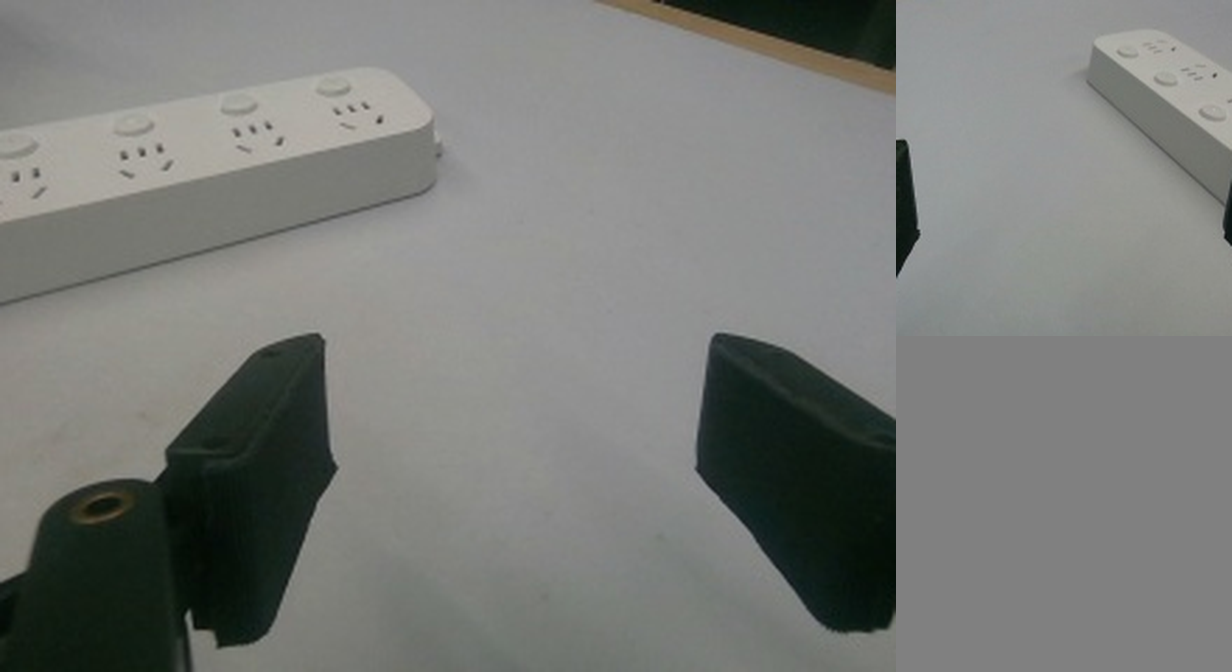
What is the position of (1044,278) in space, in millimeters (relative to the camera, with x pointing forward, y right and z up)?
(178, -9, -49)

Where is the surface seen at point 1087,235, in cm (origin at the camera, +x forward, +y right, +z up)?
(20.0, 1.1, -3.4)

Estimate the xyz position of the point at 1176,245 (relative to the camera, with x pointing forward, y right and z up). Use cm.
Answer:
(20.0, 5.5, -3.8)

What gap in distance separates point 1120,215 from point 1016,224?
5.5 cm

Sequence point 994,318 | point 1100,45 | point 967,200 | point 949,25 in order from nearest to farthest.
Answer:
point 994,318 → point 967,200 → point 1100,45 → point 949,25

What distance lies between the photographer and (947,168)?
229 mm

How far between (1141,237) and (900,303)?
11.5 cm

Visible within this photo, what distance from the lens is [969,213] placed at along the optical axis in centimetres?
20.4

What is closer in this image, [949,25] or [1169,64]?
[1169,64]

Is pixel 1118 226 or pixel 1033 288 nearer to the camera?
pixel 1033 288

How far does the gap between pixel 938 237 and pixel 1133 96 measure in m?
0.156

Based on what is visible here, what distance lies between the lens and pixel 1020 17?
1.362ft

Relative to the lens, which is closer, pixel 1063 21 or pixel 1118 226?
pixel 1118 226

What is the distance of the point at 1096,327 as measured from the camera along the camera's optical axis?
0.532ft

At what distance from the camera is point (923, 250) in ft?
0.601

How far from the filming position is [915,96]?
11.30 inches

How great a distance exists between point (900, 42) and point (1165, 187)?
0.872ft

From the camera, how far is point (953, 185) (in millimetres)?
219

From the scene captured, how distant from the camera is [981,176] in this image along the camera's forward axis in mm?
226

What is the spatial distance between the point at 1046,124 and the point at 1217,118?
0.106 m

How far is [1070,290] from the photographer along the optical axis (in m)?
0.175

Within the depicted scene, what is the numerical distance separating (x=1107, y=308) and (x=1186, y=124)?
4.73 inches

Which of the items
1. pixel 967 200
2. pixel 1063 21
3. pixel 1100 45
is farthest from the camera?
pixel 1063 21
